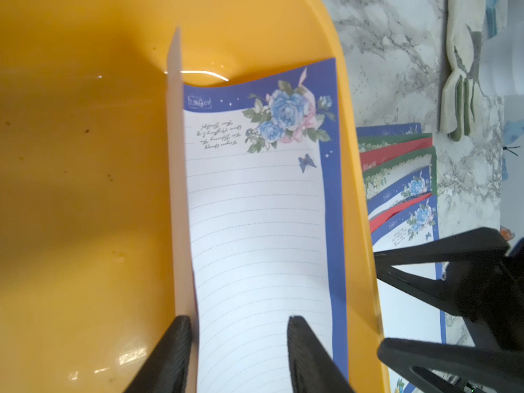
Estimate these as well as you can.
Picture the camera frozen in place: which way must the shallow yellow-orange plastic tray at (x=34, y=268) move to reach the horizontal centre of the image? Right.
Would advancing the gripper 5 cm along its pointing direction leave the fingertips short of the point level with the shallow yellow-orange plastic tray at (x=34, y=268)? No.
